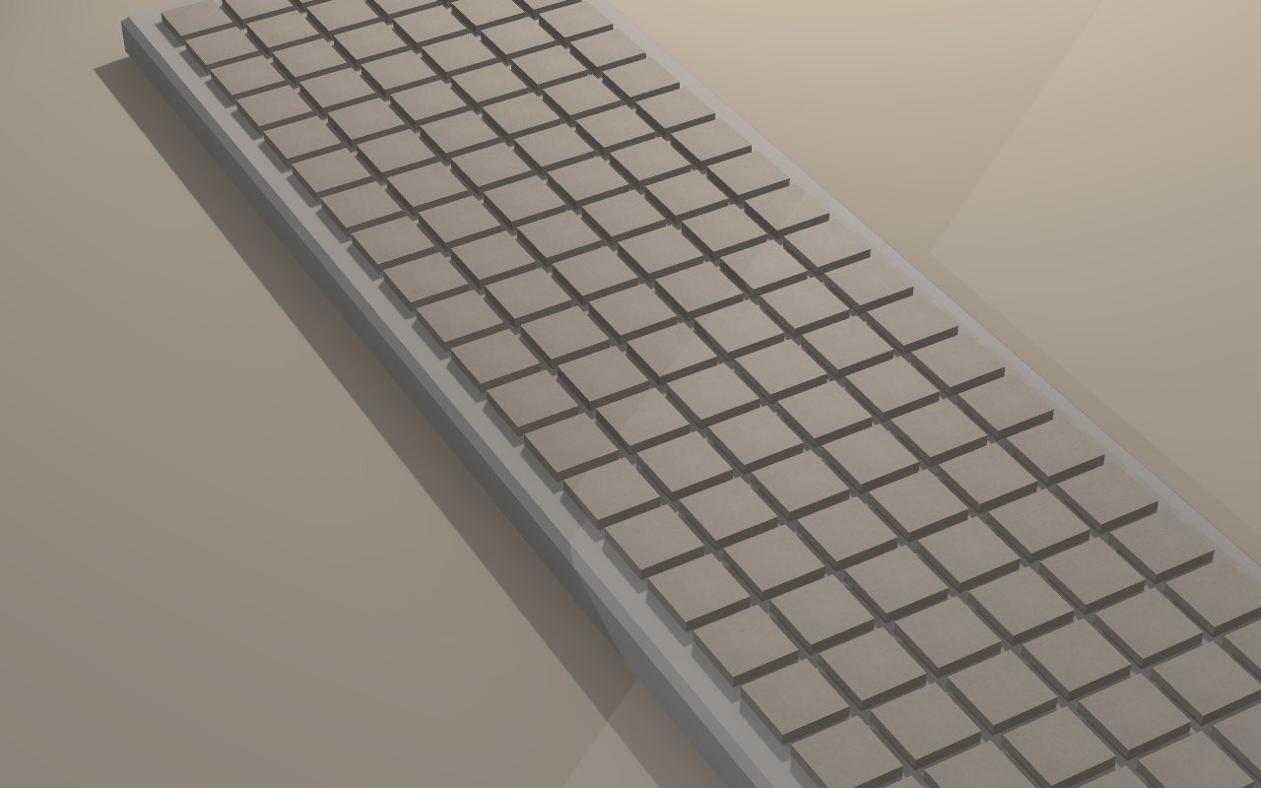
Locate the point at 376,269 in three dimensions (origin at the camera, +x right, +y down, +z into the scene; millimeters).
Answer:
(-64, -32, 635)

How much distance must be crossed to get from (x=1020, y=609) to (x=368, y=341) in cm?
18.6

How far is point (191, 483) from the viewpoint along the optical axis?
0.59 metres

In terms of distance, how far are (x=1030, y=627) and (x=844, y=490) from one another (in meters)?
0.06

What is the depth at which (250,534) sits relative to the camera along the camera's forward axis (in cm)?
57.7

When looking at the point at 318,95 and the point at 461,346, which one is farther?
the point at 318,95

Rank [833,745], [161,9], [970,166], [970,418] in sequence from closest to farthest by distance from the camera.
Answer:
[833,745], [970,418], [970,166], [161,9]

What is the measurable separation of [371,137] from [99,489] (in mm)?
141

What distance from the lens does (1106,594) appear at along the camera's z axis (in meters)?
0.53

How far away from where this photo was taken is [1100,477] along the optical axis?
56.5cm

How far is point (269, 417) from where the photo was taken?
2.006ft

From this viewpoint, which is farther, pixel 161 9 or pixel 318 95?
pixel 161 9

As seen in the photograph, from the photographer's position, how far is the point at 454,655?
54.5 centimetres

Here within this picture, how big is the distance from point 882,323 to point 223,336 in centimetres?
16.7

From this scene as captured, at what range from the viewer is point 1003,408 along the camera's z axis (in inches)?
23.02

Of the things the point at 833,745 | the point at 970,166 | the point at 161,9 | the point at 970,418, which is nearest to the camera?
the point at 833,745

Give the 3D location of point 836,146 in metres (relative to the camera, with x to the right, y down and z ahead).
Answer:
(0.058, -0.070, 0.706)

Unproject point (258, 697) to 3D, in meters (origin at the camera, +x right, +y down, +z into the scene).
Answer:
(-0.079, 0.065, 0.535)

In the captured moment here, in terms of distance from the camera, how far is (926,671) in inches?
20.48

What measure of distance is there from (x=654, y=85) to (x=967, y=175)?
0.297ft

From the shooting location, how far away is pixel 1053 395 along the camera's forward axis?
593mm

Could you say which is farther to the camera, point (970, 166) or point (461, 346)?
point (970, 166)

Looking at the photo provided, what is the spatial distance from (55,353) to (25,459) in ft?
0.14
